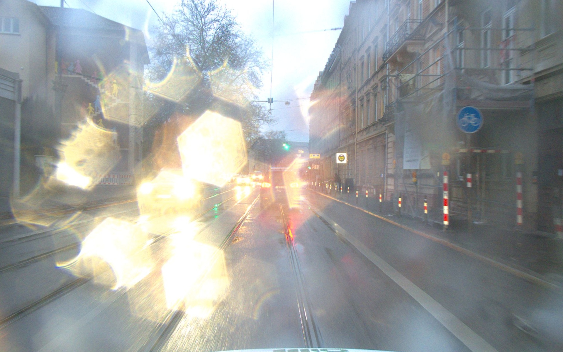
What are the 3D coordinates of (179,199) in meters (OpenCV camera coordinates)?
(-4.36, 1.02, 19.34)

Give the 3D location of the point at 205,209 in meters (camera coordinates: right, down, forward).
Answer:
(-3.33, 1.42, 19.51)

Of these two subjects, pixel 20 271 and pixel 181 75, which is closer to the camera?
pixel 20 271

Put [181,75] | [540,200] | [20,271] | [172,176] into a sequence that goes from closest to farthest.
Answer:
[20,271]
[540,200]
[172,176]
[181,75]

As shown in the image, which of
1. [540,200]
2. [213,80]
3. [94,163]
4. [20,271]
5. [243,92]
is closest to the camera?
[20,271]

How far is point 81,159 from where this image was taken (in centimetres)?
4404

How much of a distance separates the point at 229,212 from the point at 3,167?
12314mm

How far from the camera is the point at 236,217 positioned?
55.1 ft

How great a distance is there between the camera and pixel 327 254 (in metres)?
9.26

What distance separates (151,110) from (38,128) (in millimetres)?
15215

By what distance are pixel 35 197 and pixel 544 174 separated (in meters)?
22.6

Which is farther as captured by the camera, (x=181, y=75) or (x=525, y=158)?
(x=181, y=75)

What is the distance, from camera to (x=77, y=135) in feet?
144

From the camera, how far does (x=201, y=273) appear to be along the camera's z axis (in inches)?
285

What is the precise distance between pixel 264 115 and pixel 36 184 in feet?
41.6

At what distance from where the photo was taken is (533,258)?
42.4ft

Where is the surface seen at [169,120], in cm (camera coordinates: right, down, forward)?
(-956, -408, 3872)

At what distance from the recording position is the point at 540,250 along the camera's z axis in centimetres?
1294

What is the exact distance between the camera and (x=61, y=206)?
63.8 feet

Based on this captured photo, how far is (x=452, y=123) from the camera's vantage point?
11.1 m

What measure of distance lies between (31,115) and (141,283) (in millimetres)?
26011

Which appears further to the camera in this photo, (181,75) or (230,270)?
(181,75)

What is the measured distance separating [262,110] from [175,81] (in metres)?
13.4
